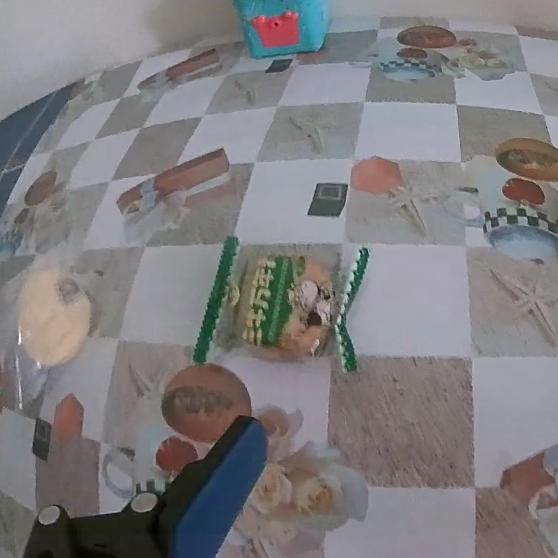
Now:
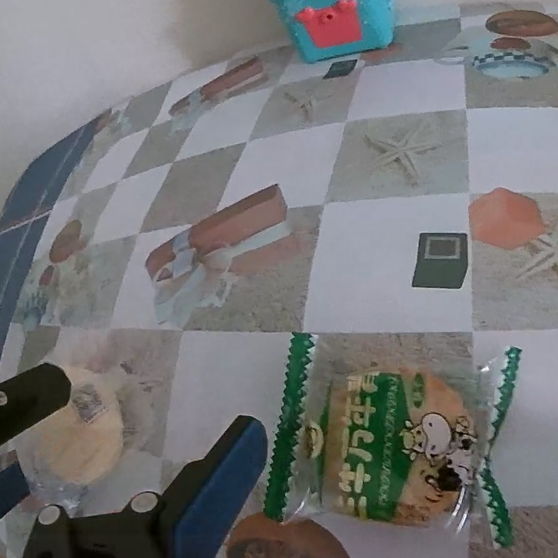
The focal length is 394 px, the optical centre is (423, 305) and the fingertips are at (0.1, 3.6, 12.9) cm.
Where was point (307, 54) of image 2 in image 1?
[255, 51]
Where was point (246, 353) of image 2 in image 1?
[191, 258]
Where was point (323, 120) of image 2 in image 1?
[261, 104]
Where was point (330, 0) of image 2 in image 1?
[278, 11]
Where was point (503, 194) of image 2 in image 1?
[377, 160]
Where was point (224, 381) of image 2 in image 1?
[173, 277]
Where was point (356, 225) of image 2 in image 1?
[275, 177]
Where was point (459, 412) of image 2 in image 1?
[324, 278]
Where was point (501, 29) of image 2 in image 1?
[408, 41]
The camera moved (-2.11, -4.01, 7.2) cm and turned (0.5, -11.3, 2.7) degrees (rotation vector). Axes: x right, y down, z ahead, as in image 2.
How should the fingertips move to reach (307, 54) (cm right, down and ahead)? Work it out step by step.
In image 1: (255, 51)
Lens distortion: too large to triangulate
Depth by eye ≈ 23.3 cm
Right of the camera ≈ -8.4 cm
Down from the camera ≈ -18.2 cm
Offset = (right, down, depth) - fingertips = (-8.4, -18.2, 23.3) - (0.1, 3.6, 12.9) = (-8.5, -21.8, 10.4) cm
Is that point where the fingertips would close? no
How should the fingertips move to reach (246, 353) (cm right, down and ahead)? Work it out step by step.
In image 1: (191, 258)
Lens distortion: too large to triangulate
Depth by eye ≈ 15.1 cm
Right of the camera ≈ -7.4 cm
Down from the camera ≈ 2.0 cm
Offset = (right, down, depth) - fingertips = (-7.4, 2.0, 15.1) - (0.1, 3.6, 12.9) = (-7.5, -1.6, 2.2) cm
Is that point where the fingertips would close? no
